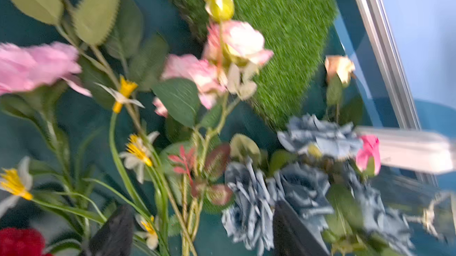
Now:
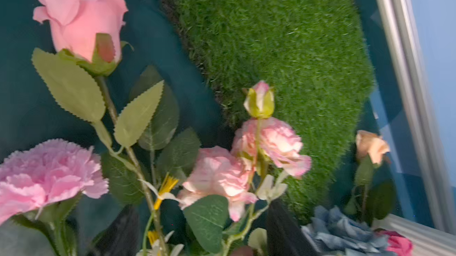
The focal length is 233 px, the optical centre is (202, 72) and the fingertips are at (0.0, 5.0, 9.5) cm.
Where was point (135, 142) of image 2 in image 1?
[101, 43]
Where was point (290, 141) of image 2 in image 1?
[253, 34]
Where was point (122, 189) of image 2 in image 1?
[101, 90]
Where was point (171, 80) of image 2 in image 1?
out of view
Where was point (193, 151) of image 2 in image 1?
[161, 56]
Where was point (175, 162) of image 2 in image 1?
[145, 66]
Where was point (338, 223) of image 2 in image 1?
[309, 122]
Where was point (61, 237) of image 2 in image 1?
[52, 126]
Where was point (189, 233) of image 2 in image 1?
[169, 133]
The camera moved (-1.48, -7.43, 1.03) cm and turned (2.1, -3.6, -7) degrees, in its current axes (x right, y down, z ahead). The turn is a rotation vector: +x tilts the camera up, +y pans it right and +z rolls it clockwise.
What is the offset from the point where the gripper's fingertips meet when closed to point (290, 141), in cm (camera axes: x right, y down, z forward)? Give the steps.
Match in image 1: (253, 34)
Lens distortion: small, but non-square pixels can throw off triangulation
Estimated depth ≈ 20.2 cm
Right of the camera ≈ 7.7 cm
Down from the camera ≈ 5.5 cm
Offset = (right, down, depth) - fingertips = (7.7, 5.5, 20.2) - (0.0, 5.0, 9.5) = (7.7, 0.5, 10.7) cm
Between the fingers? no
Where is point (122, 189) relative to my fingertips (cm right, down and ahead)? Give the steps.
Match in image 1: (101, 90)
Lens distortion: small
With the camera's turn undone = (101, 90) rotated by (-2.1, 3.6, 7) degrees = (116, 87)
Disparity in y = 87 - 189 = -102 px
Pixels from centre = 87 - 72 = 15 px
Depth = (focal length * move down - pixels from centre * move ahead) / disparity = (233 * (-7.43) - 15 * 1.03) / (-102) = (-1731.19 - 15.45) / (-102) = -1746.64 / (-102) = 17.1 cm
Right of the camera ≈ -5.9 cm
Down from the camera ≈ 8.0 cm
Offset = (right, down, depth) - fingertips = (-5.9, 8.0, 17.1) - (0.0, 5.0, 9.5) = (-5.9, 3.0, 7.6) cm
Between the fingers? no
